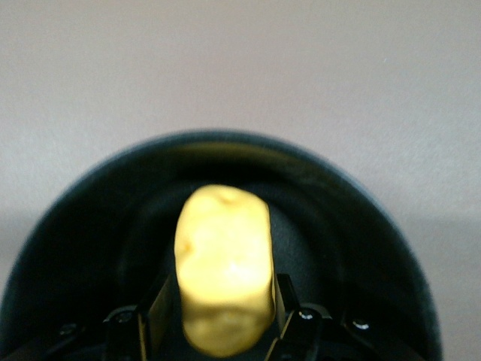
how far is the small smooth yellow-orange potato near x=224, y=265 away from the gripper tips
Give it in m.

0.042 m

